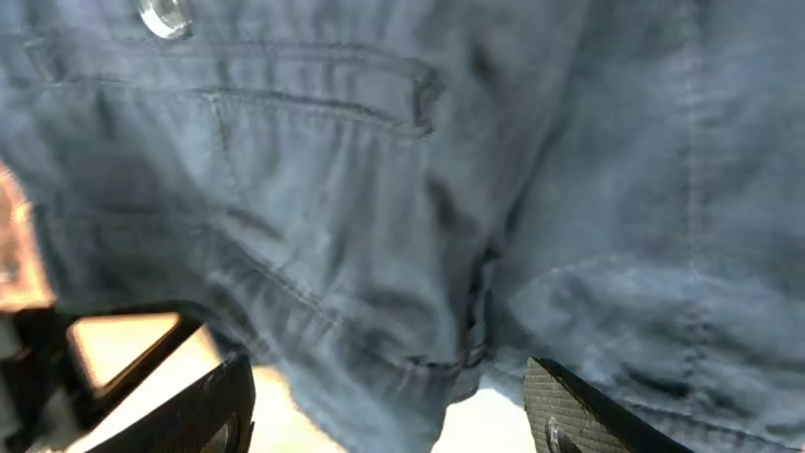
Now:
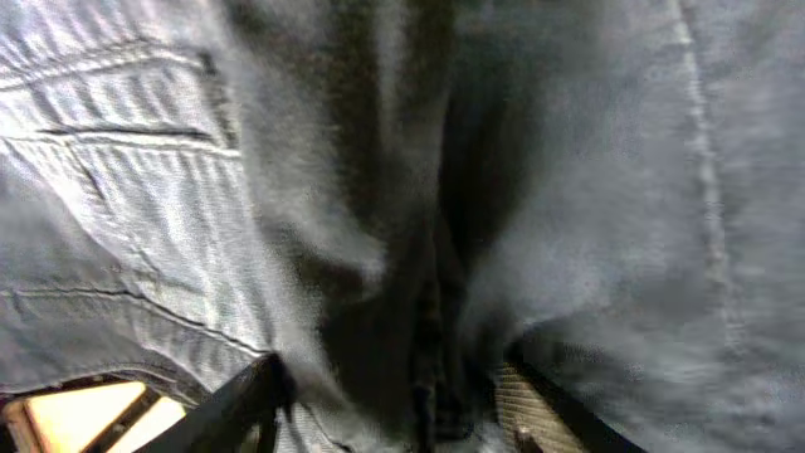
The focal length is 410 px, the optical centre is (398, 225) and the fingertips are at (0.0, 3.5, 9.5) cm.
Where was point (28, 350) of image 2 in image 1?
[97, 279]
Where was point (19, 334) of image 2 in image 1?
[92, 264]
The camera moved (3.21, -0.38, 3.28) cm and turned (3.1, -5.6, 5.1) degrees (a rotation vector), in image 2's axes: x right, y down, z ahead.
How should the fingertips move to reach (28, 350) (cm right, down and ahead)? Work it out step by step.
Match in image 1: (97, 279)
Lens distortion: small
Without the rotation = (97, 279) rotated by (-3.1, 5.6, -5.1) degrees = (159, 321)
Disparity in x = 159 - 28 = 131 px
Pixels from centre = 159 - 398 = -239 px
Depth = (focal length × move right - pixels from centre × move ahead) / disparity = (410 × 3.21 - (-239) × 3.28) / 131 = (1316.1 - (-783.92)) / 131 = 2100.02 / 131 = 16.0 cm
Right of the camera ≈ -14.7 cm
Down from the camera ≈ 5.0 cm
Offset = (right, down, depth) - fingertips = (-14.7, 5.0, 16.0) - (0.0, 3.5, 9.5) = (-14.7, 1.5, 6.5) cm
Between the fingers? no
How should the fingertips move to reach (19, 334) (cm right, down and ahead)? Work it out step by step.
Match in image 1: (92, 264)
Lens distortion: small
Without the rotation = (92, 264) rotated by (-3.1, 5.6, -5.1) degrees = (153, 307)
Disparity in x = 153 - 19 = 134 px
Pixels from centre = 153 - 398 = -245 px
Depth = (focal length × move right - pixels from centre × move ahead) / disparity = (410 × 3.21 - (-245) × 3.28) / 134 = (1316.1 - (-803.6)) / 134 = 2119.7 / 134 = 15.8 cm
Right of the camera ≈ -14.8 cm
Down from the camera ≈ 4.3 cm
Offset = (right, down, depth) - fingertips = (-14.8, 4.3, 15.8) - (0.0, 3.5, 9.5) = (-14.8, 0.8, 6.3) cm
Between the fingers? no
